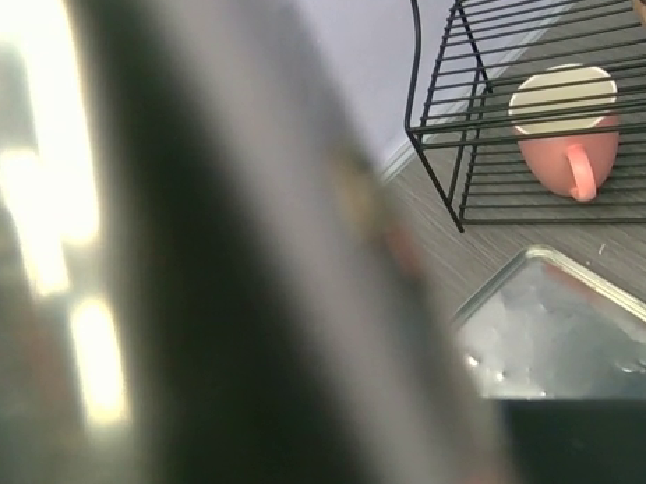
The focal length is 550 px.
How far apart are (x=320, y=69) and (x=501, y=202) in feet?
0.812

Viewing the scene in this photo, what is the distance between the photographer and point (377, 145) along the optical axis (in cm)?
72.6

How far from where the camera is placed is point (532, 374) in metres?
0.487

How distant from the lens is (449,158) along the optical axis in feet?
2.138

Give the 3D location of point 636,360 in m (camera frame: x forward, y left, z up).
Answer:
(0.455, -0.252, -0.096)

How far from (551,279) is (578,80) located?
177 mm

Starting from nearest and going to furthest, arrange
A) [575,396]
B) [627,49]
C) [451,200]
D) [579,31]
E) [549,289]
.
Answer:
[575,396] < [549,289] < [451,200] < [627,49] < [579,31]

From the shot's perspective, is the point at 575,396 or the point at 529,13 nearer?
the point at 575,396

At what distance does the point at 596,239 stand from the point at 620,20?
282 millimetres

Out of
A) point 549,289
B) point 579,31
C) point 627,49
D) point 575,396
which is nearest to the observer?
point 575,396

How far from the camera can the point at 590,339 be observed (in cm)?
47.9

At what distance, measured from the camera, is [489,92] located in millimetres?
666

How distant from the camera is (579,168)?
1.469ft

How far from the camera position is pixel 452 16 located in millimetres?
571

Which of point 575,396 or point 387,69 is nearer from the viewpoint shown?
point 575,396

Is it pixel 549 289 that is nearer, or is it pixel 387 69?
pixel 549 289

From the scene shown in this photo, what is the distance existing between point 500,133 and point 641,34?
0.578 feet

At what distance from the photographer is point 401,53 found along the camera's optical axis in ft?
2.209

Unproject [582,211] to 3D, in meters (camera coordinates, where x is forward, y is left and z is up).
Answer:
(0.540, -0.246, 0.029)

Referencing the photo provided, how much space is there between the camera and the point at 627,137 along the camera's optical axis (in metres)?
0.557

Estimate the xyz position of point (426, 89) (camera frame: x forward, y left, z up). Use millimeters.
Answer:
(718, -131, 195)

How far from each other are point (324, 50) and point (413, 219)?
21.4 cm

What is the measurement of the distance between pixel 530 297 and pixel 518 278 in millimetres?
24
